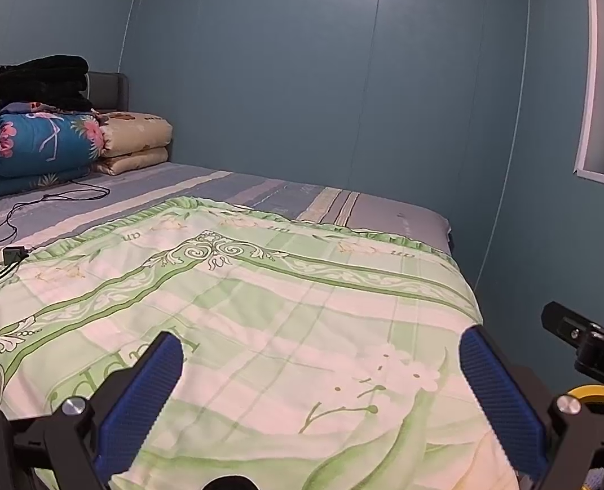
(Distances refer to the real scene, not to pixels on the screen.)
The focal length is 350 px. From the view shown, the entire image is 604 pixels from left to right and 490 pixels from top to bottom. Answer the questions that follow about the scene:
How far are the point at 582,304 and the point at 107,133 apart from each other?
2093 mm

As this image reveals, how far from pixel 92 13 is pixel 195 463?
2663 mm

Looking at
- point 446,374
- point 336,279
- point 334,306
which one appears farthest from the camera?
point 336,279

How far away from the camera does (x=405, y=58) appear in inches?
63.26

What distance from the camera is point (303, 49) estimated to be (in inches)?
69.03

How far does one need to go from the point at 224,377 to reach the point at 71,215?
0.931m

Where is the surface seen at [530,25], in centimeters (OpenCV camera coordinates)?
(122.2, -118.5, 128.0)

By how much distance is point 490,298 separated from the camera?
5.051 ft

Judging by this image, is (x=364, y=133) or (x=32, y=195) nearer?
(x=32, y=195)

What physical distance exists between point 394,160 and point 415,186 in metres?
0.184

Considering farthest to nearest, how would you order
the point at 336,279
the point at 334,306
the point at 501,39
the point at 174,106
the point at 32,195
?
1. the point at 174,106
2. the point at 501,39
3. the point at 32,195
4. the point at 336,279
5. the point at 334,306

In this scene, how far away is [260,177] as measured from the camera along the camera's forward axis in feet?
6.554

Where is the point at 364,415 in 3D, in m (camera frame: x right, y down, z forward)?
(0.072, 0.204, 0.373)

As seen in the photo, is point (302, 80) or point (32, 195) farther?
point (302, 80)

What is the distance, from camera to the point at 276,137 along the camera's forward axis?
195.4 cm

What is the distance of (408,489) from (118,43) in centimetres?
292.6

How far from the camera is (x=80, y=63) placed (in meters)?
1.291

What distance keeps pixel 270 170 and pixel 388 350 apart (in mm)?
1670

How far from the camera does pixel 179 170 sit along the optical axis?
75.91 inches

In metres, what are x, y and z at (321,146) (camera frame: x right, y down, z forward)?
(0.108, -0.555, 1.891)

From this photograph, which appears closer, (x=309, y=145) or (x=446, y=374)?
(x=446, y=374)

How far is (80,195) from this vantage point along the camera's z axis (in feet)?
4.029

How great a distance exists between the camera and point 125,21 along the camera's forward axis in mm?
1998
